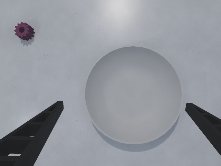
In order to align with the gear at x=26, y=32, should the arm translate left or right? Left.
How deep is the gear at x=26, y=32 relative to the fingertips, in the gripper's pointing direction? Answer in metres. 0.233 metres.
